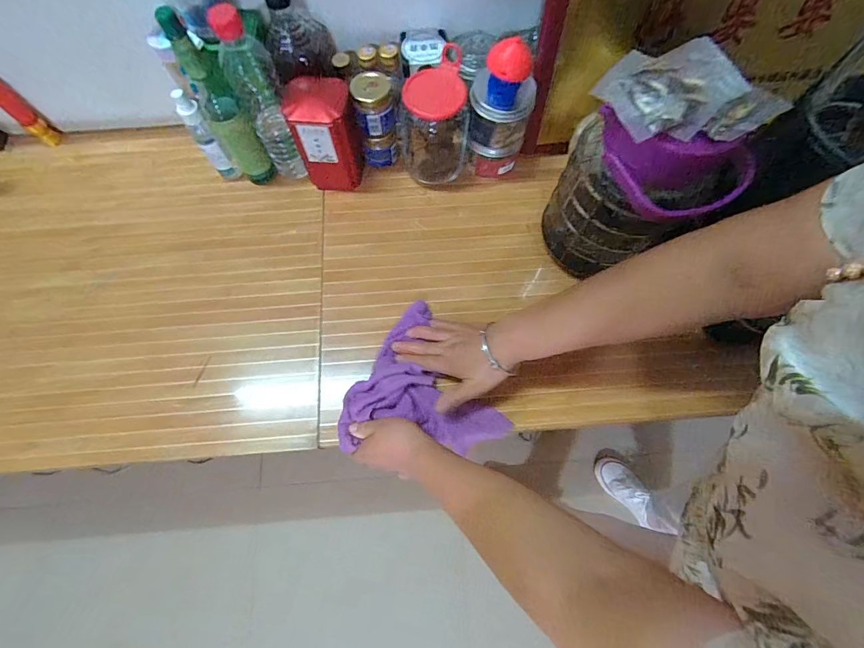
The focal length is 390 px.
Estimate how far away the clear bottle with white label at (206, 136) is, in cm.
56.3
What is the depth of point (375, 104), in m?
0.518
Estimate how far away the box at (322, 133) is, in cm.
56.6
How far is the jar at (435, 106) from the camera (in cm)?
56.2
